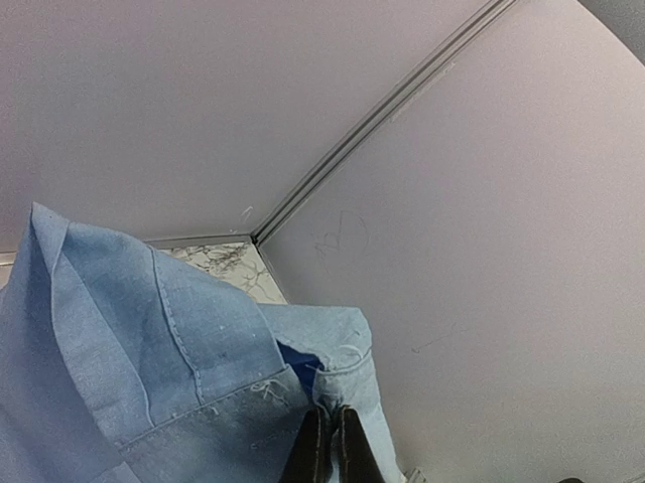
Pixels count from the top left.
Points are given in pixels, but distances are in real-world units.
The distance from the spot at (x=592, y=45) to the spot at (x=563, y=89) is 12.6 cm.
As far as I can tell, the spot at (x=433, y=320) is 67.5 cm from the camera.
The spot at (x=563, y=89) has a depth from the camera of 49.9 cm.
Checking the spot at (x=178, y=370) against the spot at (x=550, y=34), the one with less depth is the spot at (x=178, y=370).
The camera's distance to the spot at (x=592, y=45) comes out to 44.9 cm.
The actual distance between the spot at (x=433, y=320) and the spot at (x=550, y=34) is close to 65.3 cm.
